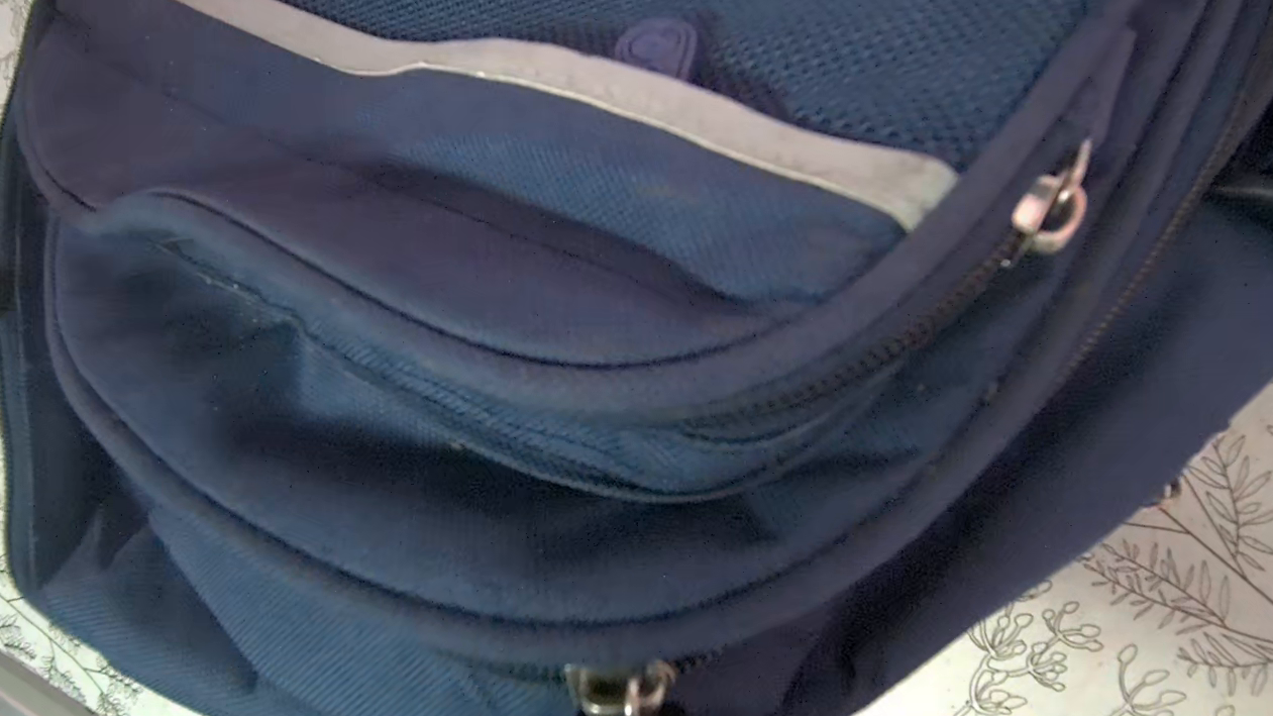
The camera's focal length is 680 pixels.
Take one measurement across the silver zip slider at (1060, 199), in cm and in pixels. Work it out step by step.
Actual size ≈ 1.1 cm
Opposite edges: (1020, 251), (1087, 166)
Apparent size = √((1087 - 1020)² + (251 - 166)²) = 108 px
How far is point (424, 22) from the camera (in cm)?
11.0
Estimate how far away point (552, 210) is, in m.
0.089
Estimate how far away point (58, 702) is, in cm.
27.1
